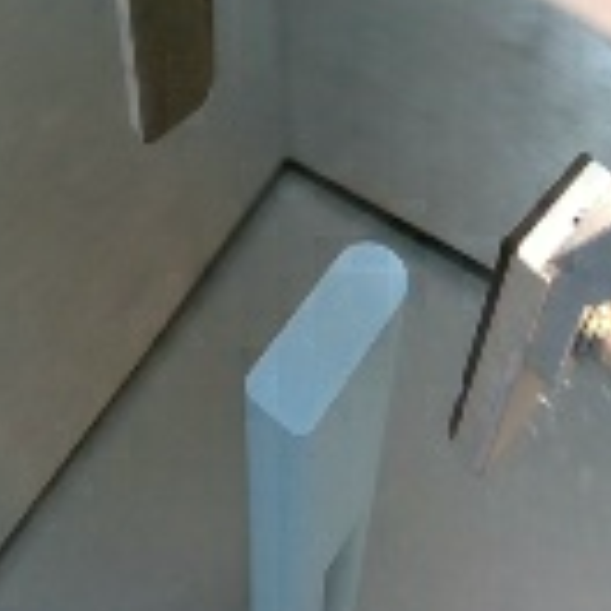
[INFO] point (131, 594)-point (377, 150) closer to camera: point (131, 594)
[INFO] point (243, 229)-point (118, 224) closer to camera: point (118, 224)
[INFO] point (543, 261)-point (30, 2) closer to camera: point (543, 261)
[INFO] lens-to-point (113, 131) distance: 36.1 cm
